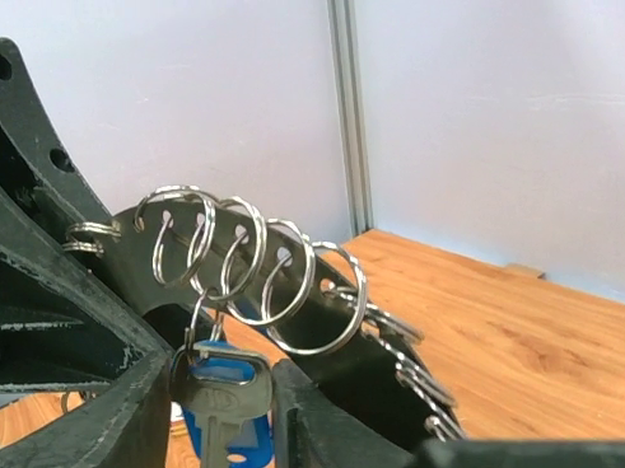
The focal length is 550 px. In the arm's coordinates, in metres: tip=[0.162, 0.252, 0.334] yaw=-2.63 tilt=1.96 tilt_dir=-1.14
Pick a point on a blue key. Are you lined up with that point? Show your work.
Blue key: pixel (252, 445)
Where the gripper would land if it went straight down: (219, 365)
Offset right in the image ≈ 0.004 m
Offset up in the image ≈ -0.011 m
Image right, in the arm's axes = (cos(yaw), sin(yaw)) = (cos(-2.63), sin(-2.63)) = (-0.872, -0.490)
Image up, in the arm's axes = (-sin(yaw), cos(yaw)) = (0.490, -0.872)
Move = offset right * image right + offset up * image up = 0.004 * (-0.872, -0.490) + (-0.011) * (0.490, -0.872) = (-0.009, 0.008) m
Goal = tip + move = (0.162, 0.252) + (-0.009, 0.008) = (0.153, 0.260) m
Distance to move = sqrt((-0.009)^2 + 0.008^2) = 0.012 m
Lined up (within 0.02 m)? 0.012 < 0.02, so yes
